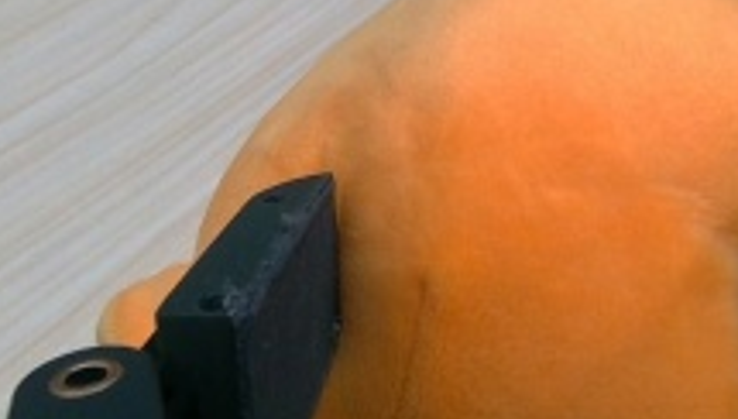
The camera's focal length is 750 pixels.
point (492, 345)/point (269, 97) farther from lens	point (269, 97)
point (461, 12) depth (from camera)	9.2 cm
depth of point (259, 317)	6.8 cm
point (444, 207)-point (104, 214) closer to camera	point (444, 207)
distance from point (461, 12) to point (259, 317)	4.7 cm
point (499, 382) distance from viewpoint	8.2 cm
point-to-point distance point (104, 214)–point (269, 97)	6.2 cm
